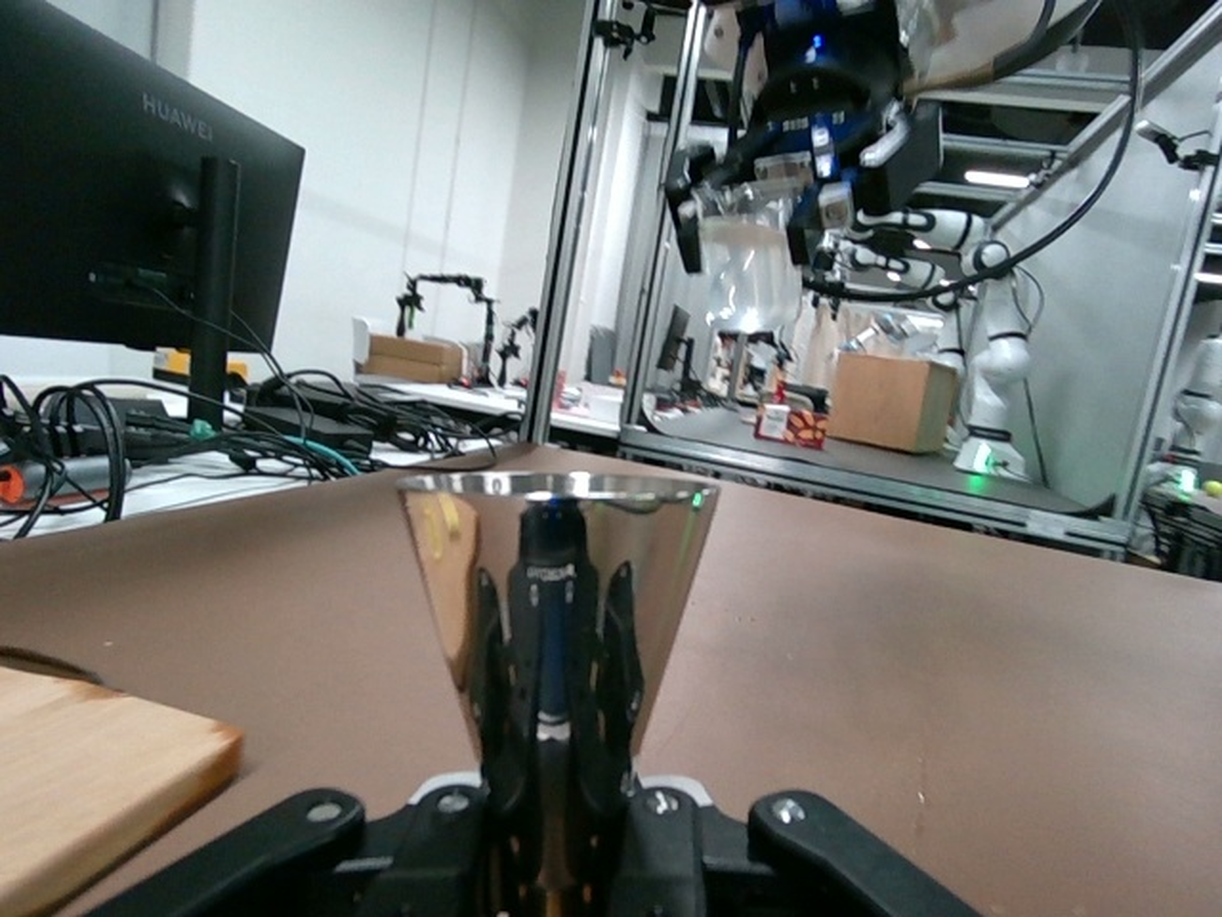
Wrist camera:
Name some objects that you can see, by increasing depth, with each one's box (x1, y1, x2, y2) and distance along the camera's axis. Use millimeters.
wooden cutting board: [0, 667, 242, 917], 247 mm
black computer monitor: [0, 0, 304, 426], 833 mm
brown cardboard box: [361, 334, 464, 382], 2482 mm

